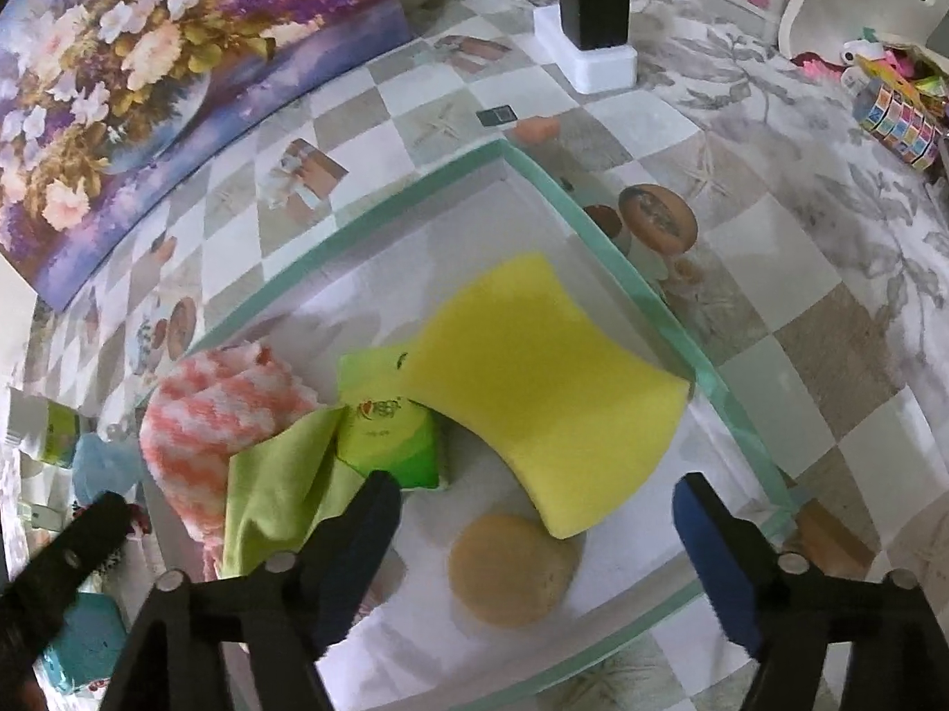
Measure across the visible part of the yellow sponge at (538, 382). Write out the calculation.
Actual span ≈ 9.8 cm
Edges: (450, 299), (644, 481)
Apparent span = √((644 - 450)² + (481 - 299)²) = 266 px
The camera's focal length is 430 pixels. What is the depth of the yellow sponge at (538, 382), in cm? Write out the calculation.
Depth = focal length × actual span / apparent span = 430 × 9.8 / 266 = 15.8 cm
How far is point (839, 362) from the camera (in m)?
0.179
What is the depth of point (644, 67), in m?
0.272
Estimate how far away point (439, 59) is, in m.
0.295
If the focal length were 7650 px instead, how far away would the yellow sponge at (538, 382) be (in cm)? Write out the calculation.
Depth = focal length × actual span / apparent span = 7650 × 9.8 / 266 = 281.8 cm
